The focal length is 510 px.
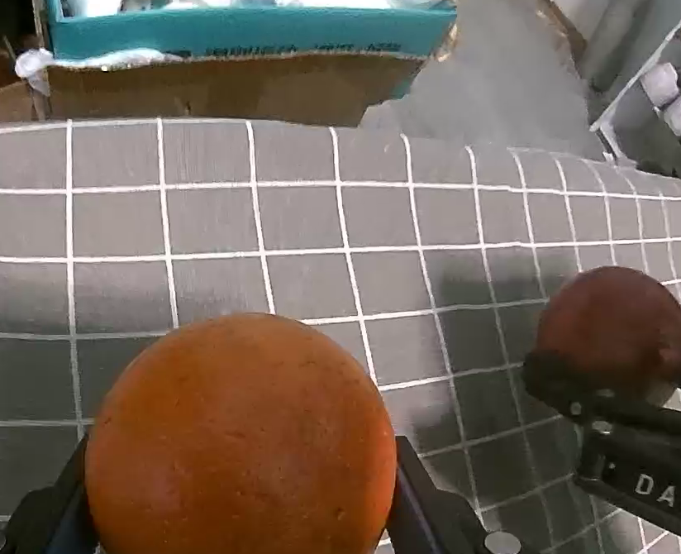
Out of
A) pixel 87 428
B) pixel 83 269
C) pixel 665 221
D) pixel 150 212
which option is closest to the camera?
pixel 87 428

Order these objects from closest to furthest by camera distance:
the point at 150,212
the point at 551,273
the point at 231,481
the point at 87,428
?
the point at 231,481
the point at 87,428
the point at 150,212
the point at 551,273

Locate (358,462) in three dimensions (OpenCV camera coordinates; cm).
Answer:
(0.4, 3.2, 8.3)

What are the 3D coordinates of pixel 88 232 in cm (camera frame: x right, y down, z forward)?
(-10.0, -1.9, 18.5)

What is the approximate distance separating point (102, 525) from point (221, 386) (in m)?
0.03

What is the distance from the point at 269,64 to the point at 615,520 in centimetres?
40.0

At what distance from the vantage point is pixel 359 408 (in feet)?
0.29

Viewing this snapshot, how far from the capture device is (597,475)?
124mm

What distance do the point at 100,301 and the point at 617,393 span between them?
19.0 centimetres

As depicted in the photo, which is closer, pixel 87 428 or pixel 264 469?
pixel 264 469

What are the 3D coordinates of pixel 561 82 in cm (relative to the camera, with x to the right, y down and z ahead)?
(62.3, -52.7, 122.5)

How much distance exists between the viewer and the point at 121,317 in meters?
0.18

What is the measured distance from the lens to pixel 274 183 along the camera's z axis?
8.90 inches

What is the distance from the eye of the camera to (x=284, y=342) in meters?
0.09

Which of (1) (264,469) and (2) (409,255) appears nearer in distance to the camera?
(1) (264,469)

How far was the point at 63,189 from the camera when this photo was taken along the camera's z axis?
0.608ft

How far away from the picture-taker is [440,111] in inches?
36.89

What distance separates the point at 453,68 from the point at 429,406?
99.3 cm

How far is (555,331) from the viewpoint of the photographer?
0.609 feet

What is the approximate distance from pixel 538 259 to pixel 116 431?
0.26 meters

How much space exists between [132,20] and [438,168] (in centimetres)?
22.1

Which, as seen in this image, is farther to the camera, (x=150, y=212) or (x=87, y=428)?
(x=150, y=212)

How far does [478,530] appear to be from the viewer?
0.265 ft
